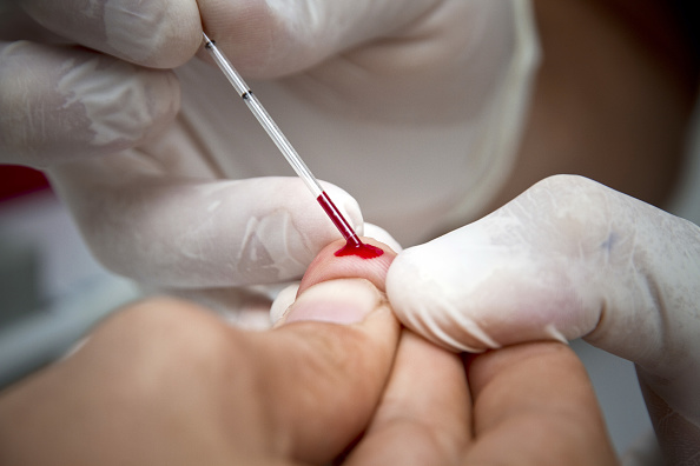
Please verify whether the lens is less than 7.2 centimetres from the red blood drop. Write 1 for yes and 0 for no.

0

farther from camera: the pipette at (x=291, y=157) or the spot at (x=474, y=125)? Reply in plain English.

Farther: the spot at (x=474, y=125)

Which is at a greater distance from the camera, the spot at (x=299, y=98) or the spot at (x=698, y=280)? Reply in plain English.

The spot at (x=299, y=98).

Can you tell if the spot at (x=159, y=157) is more than 8 centimetres away from the camera? Write 1 for yes and 0 for no.

1

What's the straight distance from the red blood drop at (x=360, y=251) over to the pipette at (x=291, y=157)? Reply in plain English.

About 2.3 centimetres.

What is the Euclidean distance between the spot at (x=299, y=98) and the spot at (x=698, y=280)? Reply in plain English.

Looks like 10.5 centimetres.

